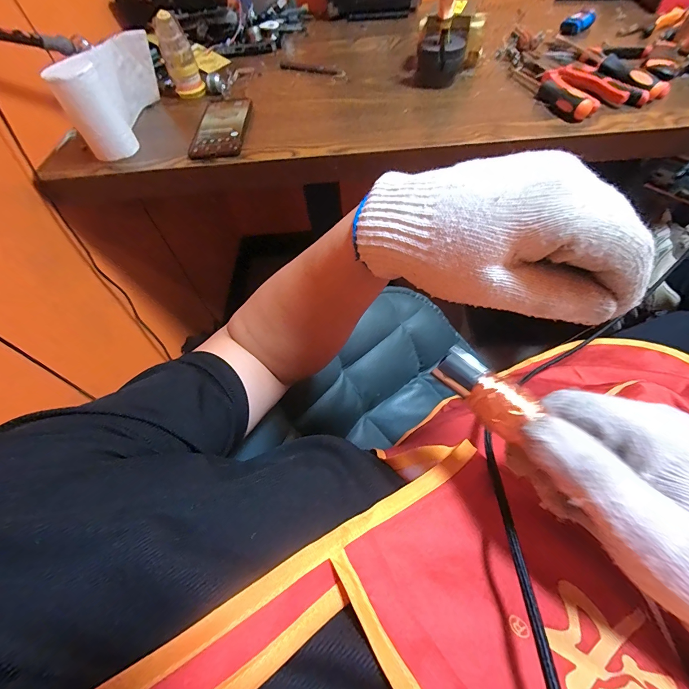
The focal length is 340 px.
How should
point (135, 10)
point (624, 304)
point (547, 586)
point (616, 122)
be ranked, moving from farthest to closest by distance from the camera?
1. point (135, 10)
2. point (616, 122)
3. point (547, 586)
4. point (624, 304)

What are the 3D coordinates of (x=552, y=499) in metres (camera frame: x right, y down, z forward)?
(0.116, 0.086, 0.192)

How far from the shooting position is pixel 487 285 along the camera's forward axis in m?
0.182

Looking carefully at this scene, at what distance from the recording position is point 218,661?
0.425ft

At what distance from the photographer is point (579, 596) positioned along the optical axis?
0.196 meters

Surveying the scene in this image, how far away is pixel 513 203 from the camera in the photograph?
0.160 m

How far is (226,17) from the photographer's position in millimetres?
702

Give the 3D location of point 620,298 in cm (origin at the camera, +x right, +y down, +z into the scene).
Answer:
(13.7, -2.3, 17.1)

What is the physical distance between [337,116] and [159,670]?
0.631 m

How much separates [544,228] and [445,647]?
0.201 metres

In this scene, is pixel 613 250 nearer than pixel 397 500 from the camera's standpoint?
Yes

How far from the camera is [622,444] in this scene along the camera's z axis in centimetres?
16.6

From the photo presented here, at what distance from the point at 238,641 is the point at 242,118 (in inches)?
24.51

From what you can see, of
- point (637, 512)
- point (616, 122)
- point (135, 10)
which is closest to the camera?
point (637, 512)

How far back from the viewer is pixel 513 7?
703mm

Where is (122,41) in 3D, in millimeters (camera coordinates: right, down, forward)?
(-325, -444, 504)

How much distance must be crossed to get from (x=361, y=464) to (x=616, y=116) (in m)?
0.571

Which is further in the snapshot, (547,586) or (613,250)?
(547,586)

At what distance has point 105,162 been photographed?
523mm

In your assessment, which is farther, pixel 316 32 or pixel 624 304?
pixel 316 32

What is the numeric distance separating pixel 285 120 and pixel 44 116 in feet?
1.466

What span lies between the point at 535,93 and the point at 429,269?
1.658ft

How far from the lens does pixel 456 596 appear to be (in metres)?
0.179
